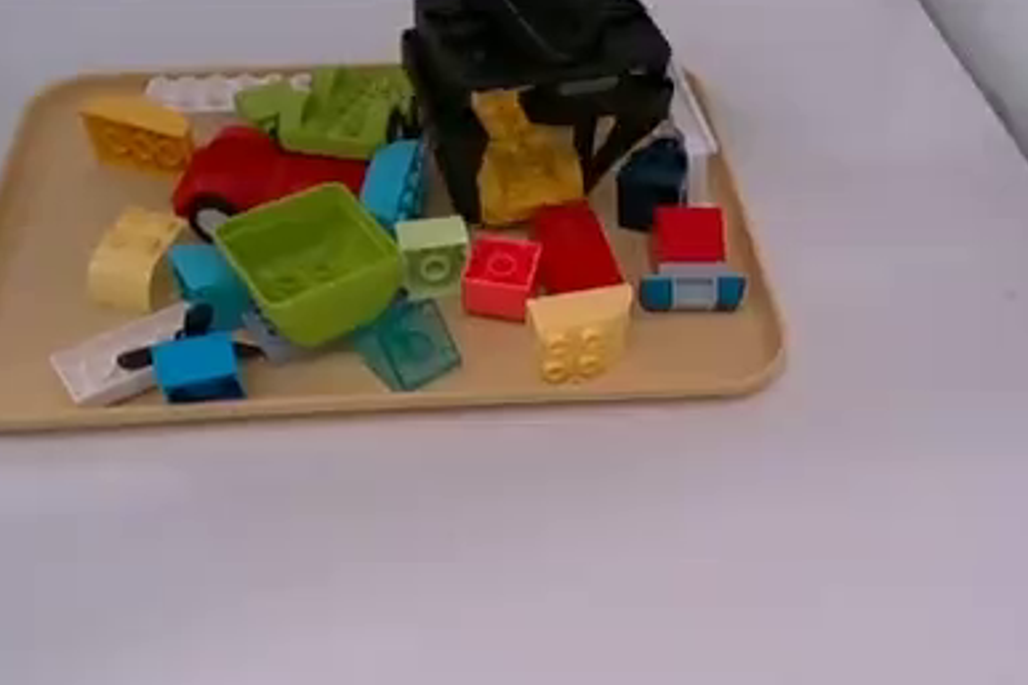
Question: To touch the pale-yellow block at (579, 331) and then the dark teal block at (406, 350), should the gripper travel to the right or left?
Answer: left

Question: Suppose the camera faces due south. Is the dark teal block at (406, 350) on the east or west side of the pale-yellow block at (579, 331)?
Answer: east

